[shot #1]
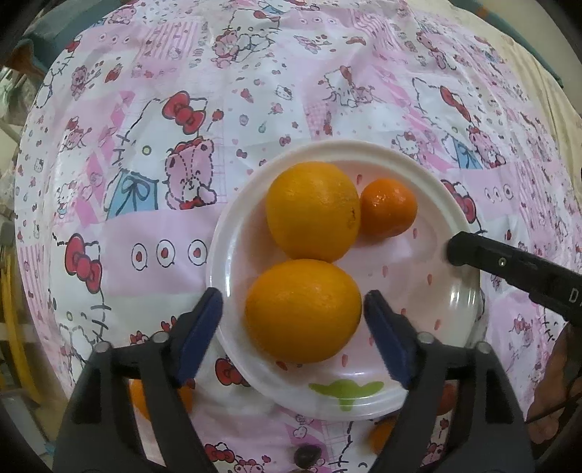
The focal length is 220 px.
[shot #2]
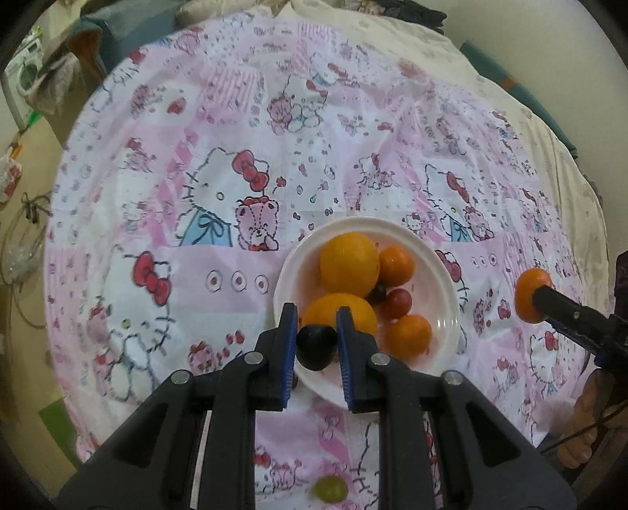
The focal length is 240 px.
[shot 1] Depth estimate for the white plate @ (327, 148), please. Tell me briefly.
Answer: Maybe 15.6 centimetres.
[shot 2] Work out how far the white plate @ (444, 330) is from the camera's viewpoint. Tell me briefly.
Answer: Approximately 23.0 centimetres.
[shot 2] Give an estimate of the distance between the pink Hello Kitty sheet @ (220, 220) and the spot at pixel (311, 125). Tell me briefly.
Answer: Close to 19.0 centimetres.
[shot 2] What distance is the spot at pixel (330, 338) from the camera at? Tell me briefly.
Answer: About 11.1 centimetres.
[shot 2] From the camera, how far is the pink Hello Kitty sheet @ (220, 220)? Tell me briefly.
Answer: 22.1 centimetres.
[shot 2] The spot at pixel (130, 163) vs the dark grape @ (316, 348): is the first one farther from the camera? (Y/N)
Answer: Y
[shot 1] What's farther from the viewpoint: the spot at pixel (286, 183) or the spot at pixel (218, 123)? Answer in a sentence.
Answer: The spot at pixel (218, 123) is the more distant one.
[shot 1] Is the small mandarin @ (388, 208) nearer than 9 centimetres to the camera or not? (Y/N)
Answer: N
